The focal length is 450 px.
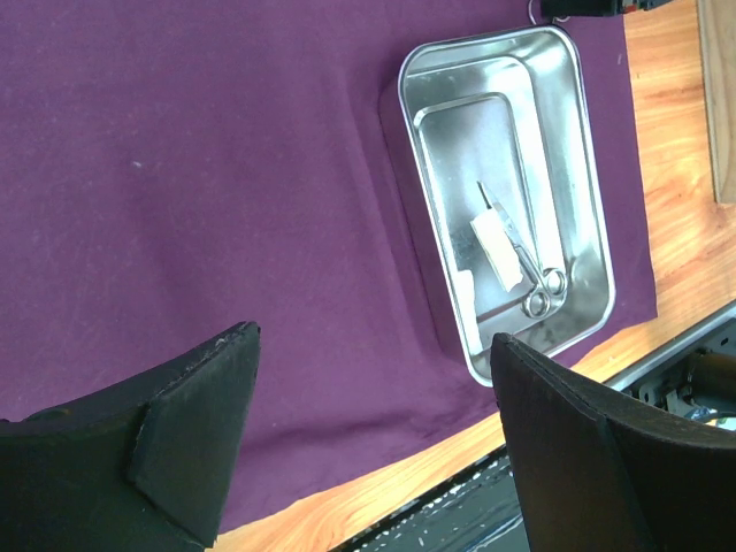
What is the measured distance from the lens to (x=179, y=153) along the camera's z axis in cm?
26.3

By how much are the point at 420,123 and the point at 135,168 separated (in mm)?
194

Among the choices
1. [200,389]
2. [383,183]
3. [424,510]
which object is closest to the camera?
[200,389]

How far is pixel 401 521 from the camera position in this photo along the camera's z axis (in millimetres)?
365

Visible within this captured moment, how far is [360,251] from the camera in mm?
321

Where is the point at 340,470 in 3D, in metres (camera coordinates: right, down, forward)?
(-0.024, 0.134, 0.315)

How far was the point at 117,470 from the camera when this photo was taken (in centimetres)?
6.9

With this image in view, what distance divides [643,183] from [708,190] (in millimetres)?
114

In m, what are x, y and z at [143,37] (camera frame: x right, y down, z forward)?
(-0.130, -0.136, 0.249)

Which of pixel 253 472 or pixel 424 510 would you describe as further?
pixel 424 510

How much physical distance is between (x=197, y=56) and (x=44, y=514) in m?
0.27

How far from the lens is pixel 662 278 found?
47.6 cm

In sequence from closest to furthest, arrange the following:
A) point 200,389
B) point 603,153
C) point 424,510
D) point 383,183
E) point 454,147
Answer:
point 200,389 → point 383,183 → point 454,147 → point 424,510 → point 603,153

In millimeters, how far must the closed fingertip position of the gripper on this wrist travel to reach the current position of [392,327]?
189

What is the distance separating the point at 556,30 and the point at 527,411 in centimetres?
31.0

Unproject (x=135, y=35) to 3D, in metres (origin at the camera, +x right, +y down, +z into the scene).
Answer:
(-0.134, -0.137, 0.248)

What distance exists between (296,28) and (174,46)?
7.6cm

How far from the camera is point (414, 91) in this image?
1.066ft

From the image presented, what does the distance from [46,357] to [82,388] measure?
0.03 meters

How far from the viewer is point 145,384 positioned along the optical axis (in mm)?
91

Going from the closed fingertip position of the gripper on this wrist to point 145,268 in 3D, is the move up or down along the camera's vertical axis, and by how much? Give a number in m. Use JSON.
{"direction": "up", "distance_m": 0.025}

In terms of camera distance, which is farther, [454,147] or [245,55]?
[454,147]

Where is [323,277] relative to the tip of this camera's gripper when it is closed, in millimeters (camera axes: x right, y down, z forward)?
(-35, -20, 161)

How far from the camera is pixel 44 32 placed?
0.756ft

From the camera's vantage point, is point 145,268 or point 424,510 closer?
point 145,268

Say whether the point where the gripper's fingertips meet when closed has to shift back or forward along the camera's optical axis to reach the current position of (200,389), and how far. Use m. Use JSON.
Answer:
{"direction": "back", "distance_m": 0.049}

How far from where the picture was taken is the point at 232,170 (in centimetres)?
27.7
